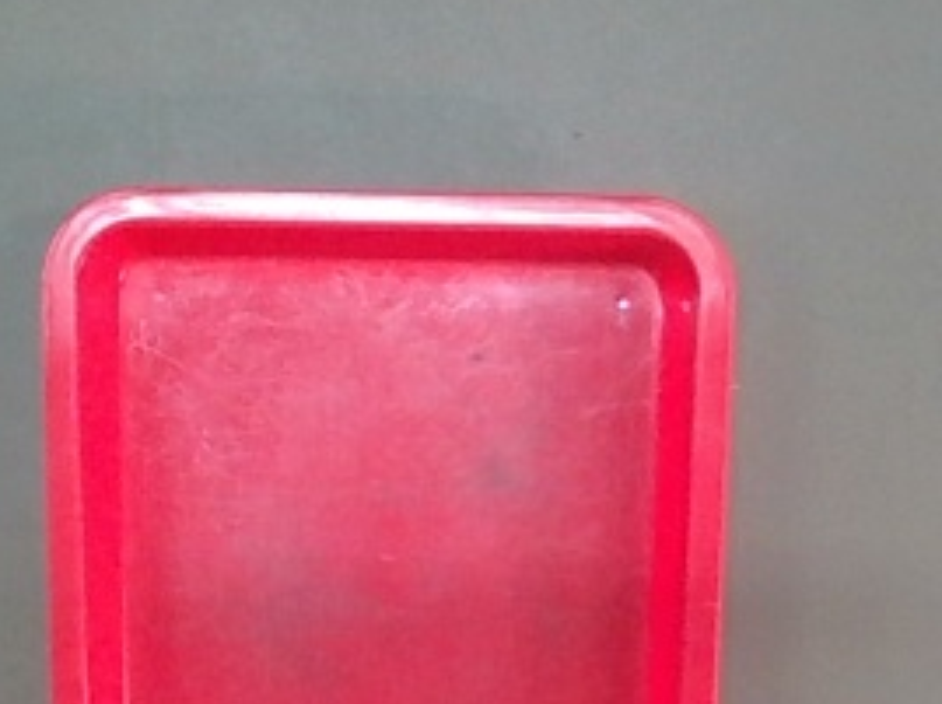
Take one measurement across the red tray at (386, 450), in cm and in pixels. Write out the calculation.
True size ~ 26.2 cm
Edge pixels: (52, 600), (718, 610)
Size in pixels = sqrt((718 - 52)**2 + (610 - 600)**2) = 666 px
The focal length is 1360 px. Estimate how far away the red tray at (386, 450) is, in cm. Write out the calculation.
Distance = focal length * true size / size in pixels = 1360 * 26.2 / 666 = 53.5 cm
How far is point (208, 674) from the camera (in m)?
0.565
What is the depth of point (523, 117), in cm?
53.5
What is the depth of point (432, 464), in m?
0.554
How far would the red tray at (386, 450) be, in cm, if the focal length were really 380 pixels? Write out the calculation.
Distance = focal length * true size / size in pixels = 380 * 26.2 / 666 = 14.9 cm
